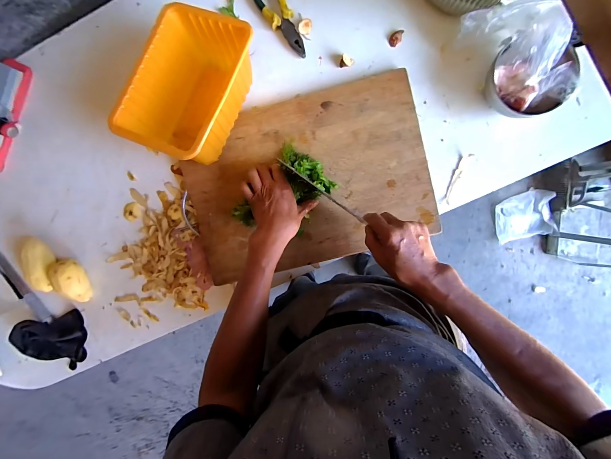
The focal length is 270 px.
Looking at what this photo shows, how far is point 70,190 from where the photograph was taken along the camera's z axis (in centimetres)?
61.1

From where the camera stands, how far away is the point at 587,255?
132.9 centimetres

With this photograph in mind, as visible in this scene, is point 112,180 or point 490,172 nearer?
point 490,172

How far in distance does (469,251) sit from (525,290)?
34.7 centimetres

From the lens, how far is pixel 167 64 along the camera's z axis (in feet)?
1.611

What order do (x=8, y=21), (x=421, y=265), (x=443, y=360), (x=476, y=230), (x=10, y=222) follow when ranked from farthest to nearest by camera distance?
1. (x=476, y=230)
2. (x=10, y=222)
3. (x=8, y=21)
4. (x=421, y=265)
5. (x=443, y=360)

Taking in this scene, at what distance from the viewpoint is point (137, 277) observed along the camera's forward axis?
614 mm

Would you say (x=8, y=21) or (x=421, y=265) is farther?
(x=8, y=21)

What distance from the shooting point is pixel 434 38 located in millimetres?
532

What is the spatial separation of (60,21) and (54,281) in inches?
21.47

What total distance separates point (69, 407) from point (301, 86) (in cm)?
218.2

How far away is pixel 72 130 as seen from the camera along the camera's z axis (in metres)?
0.593

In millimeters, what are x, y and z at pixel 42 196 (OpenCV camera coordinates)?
(-602, -76, 618)

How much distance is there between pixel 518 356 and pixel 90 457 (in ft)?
7.749

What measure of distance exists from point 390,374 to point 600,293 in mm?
1766

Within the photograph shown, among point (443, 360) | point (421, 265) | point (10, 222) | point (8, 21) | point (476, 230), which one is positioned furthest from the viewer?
point (476, 230)

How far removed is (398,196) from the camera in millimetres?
545

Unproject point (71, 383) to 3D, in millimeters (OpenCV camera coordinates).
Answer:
(-1352, 888, 1560)

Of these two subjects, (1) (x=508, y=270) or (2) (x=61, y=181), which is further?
(1) (x=508, y=270)

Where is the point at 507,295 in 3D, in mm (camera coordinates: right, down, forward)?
(1019, 336, 1366)

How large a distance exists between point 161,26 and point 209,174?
25.6 centimetres

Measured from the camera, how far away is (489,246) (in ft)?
4.300

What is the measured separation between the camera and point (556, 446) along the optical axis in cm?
21.6
